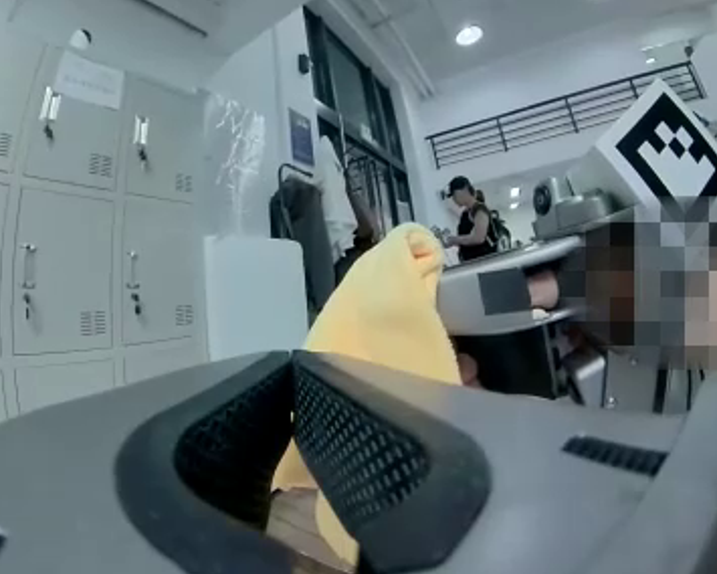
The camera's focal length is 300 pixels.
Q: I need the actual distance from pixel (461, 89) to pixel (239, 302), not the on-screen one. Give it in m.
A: 6.518
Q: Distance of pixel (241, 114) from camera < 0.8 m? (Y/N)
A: N.
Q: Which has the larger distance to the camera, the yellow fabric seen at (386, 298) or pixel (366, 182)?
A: pixel (366, 182)
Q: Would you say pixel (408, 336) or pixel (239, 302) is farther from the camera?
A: pixel (239, 302)
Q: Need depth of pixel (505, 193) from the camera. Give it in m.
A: 5.917
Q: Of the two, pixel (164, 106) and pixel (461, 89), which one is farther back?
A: pixel (461, 89)
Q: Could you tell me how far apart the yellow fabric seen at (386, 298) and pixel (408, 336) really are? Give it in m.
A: 0.022
